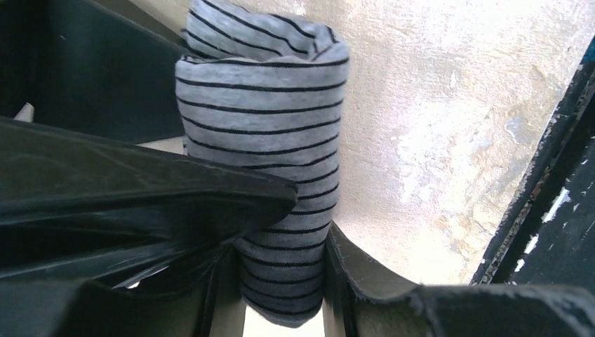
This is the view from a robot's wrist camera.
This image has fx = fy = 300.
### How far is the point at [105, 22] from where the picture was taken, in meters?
0.100

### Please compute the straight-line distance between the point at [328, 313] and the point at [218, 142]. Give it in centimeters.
6.7

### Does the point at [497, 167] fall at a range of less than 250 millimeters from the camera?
yes

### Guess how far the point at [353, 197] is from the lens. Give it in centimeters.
14.9

